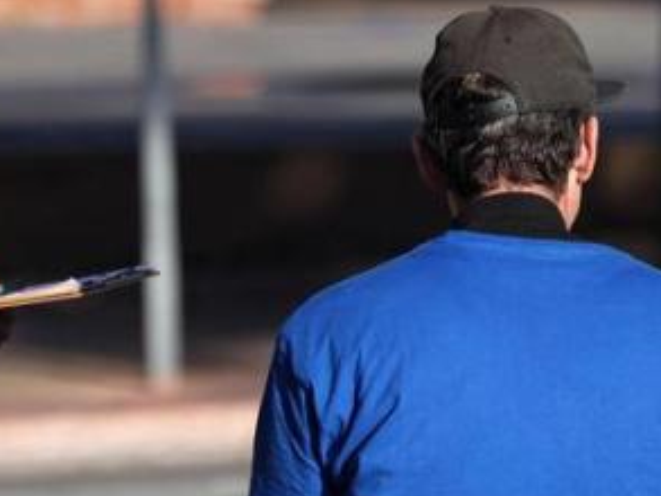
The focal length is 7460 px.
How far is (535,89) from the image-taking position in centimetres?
877

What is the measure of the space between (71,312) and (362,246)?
7.81 ft

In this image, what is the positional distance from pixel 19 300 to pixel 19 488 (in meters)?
15.1

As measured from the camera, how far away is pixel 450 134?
8863mm

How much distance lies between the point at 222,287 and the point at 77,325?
176 cm

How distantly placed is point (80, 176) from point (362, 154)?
4.70 ft

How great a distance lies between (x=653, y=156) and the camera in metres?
34.9

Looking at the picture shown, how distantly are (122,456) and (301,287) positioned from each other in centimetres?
669

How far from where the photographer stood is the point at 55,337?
30517 millimetres

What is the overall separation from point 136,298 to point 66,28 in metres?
24.2

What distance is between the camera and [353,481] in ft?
28.6

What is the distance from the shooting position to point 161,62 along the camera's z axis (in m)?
27.9

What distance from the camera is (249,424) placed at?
26682 millimetres

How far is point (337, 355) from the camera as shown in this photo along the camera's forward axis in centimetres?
866

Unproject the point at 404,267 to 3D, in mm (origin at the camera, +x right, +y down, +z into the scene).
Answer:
(88, 23, 8783)

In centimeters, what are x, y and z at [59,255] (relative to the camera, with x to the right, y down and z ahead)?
(-120, 4, 3318)

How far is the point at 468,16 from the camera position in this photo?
9.01m

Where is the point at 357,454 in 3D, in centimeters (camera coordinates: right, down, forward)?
(3, 24, 868)
